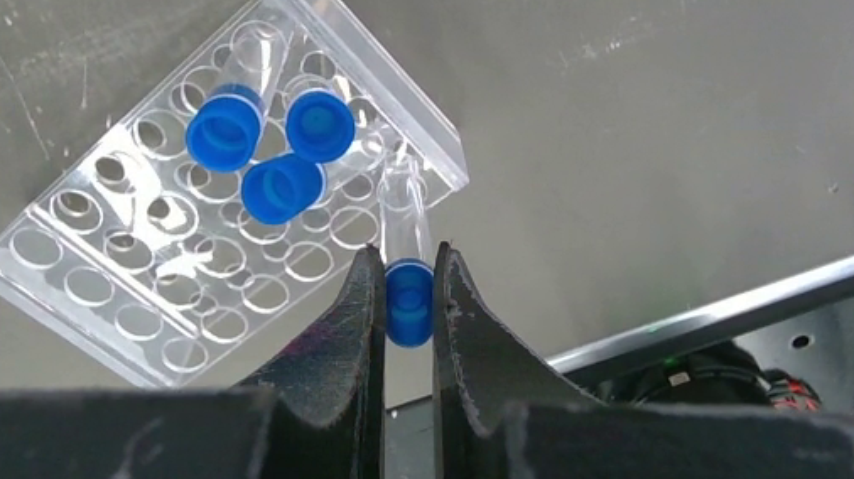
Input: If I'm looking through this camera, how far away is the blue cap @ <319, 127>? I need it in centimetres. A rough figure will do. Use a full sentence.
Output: From the lens, the blue cap @ <319, 127> is about 14 centimetres away.
